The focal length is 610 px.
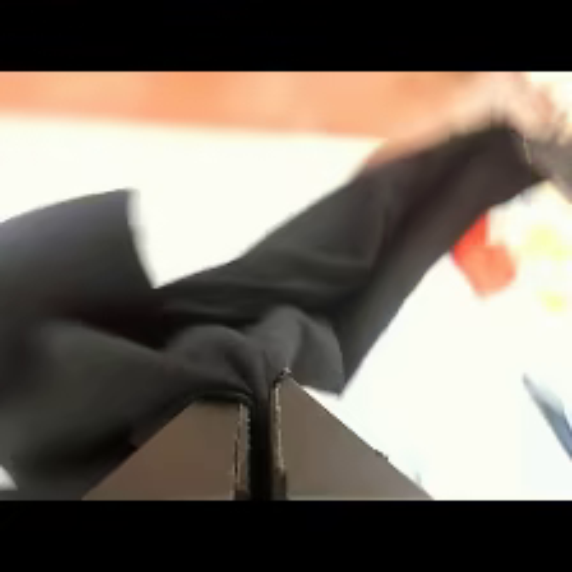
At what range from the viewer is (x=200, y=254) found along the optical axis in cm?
78.2

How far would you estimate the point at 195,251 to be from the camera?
777mm

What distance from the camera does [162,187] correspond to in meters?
0.807

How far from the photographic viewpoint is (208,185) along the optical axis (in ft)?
2.869

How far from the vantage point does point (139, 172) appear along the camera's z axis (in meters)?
0.796

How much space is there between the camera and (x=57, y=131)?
2.443ft
